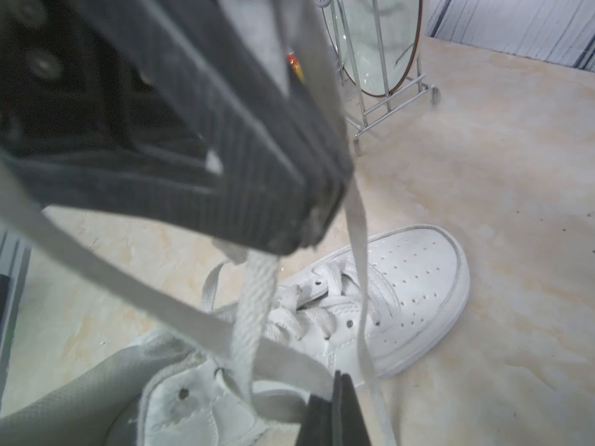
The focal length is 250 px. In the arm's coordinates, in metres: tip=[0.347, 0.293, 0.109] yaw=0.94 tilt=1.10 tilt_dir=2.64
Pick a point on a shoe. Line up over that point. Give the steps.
Shoe: pixel (414, 277)
Where the gripper would land: (367, 401)
Offset right in the picture ≈ 0.039 m
Offset up in the picture ≈ 0.056 m
Picture right, in the arm's axes = (cos(yaw), sin(yaw)) = (cos(0.94), sin(0.94)) = (0.590, 0.808)
Picture up, in the arm's axes = (-sin(yaw), cos(yaw)) = (-0.808, 0.590)
Move = offset right * picture right + offset up * picture up = 0.039 * (0.590, 0.808) + 0.056 * (-0.808, 0.590) = (-0.022, 0.065) m
Goal = tip + move = (0.347, 0.293) + (-0.022, 0.065) = (0.325, 0.358) m
Length of the move = sqrt((-0.022)^2 + 0.065^2) = 0.069 m
Lined up before the move (within 0.02 m)? 0.069 >= 0.02, so no
